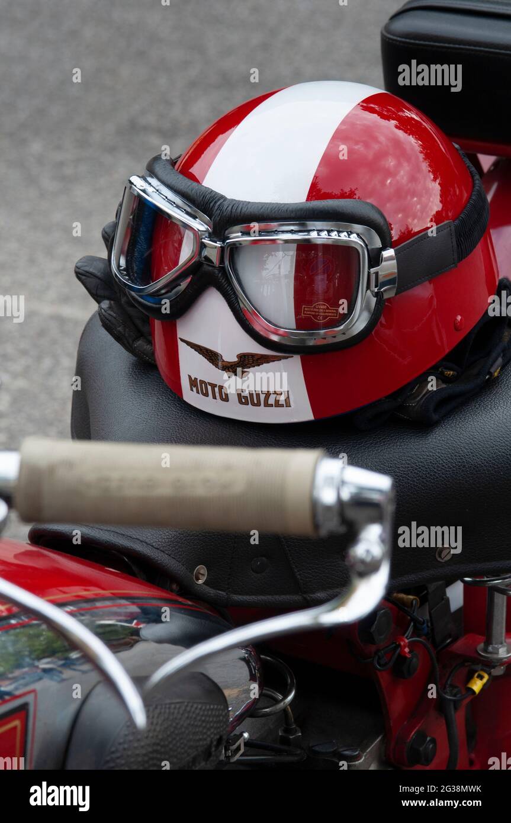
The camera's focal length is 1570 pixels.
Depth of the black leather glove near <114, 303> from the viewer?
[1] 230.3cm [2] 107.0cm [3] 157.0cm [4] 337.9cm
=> 2
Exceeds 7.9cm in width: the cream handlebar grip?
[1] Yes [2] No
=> 2
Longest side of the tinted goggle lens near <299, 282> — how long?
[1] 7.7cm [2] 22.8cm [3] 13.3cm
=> 1
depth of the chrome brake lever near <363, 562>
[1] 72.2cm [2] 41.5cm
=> 1
